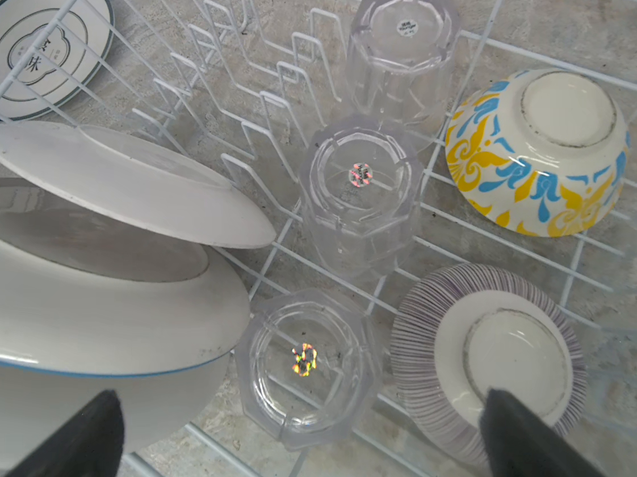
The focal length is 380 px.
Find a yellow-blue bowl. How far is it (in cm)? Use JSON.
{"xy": [537, 155], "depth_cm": 23.5}
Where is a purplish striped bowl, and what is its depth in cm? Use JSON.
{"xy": [489, 360], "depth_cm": 19.4}
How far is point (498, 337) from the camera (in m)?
0.20
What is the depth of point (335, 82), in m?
0.36
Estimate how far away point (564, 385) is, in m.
0.19
